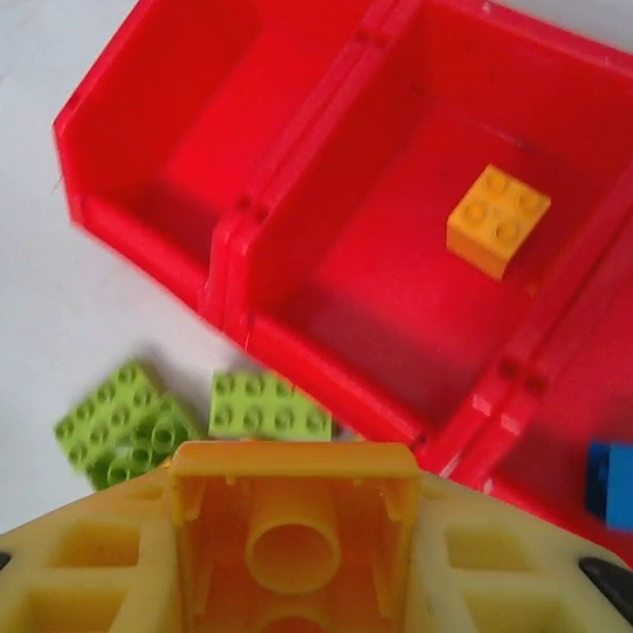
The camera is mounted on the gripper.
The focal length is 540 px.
Prompt: I'd like to know the width of the yellow lego at pixel (499,211). (in inches) Number only.
Response: 1.2

Prompt: camera to the small blue lego at pixel (626,476) distance pls
(in inches) Number only.
Response: 8.2

Prompt: please estimate depth for the yellow lego at pixel (499,211)
(in inches) Number only.
Response: 9.3

